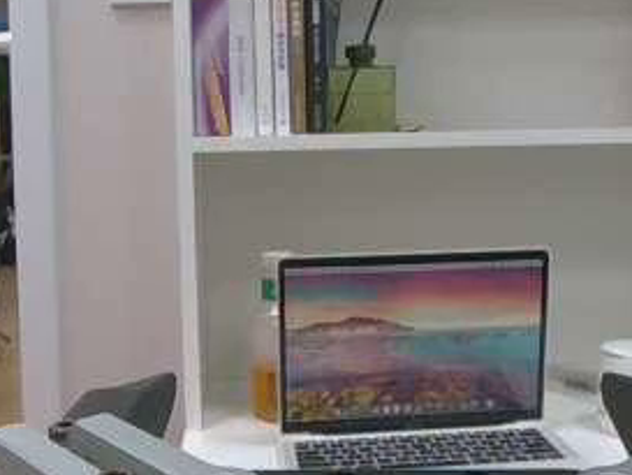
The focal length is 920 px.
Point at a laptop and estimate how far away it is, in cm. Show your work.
Position in the image: (410, 353)
Endpoints: (280, 366), (544, 357)
Size in the image = √((544 − 280)² + (366 − 357)²) = 264 px
Actual size ≈ 29.6 cm
Depth = focal length × actual size / size in the image = 920 × 29.6 / 264 = 103.2 cm
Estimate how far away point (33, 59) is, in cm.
126.4
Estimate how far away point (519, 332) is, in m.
1.02
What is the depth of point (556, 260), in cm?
135.3
